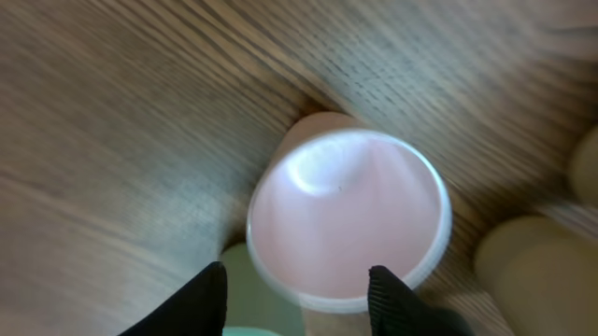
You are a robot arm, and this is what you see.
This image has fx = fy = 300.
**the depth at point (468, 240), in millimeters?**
Somewhere near 218 mm.

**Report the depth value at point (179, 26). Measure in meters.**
Depth: 0.163 m.

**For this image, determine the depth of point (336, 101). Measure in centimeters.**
I'd estimate 18.0 cm.

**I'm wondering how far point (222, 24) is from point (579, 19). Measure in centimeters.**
19.5 cm

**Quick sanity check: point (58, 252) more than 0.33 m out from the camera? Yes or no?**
No.

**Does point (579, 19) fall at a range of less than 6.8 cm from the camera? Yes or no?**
No.

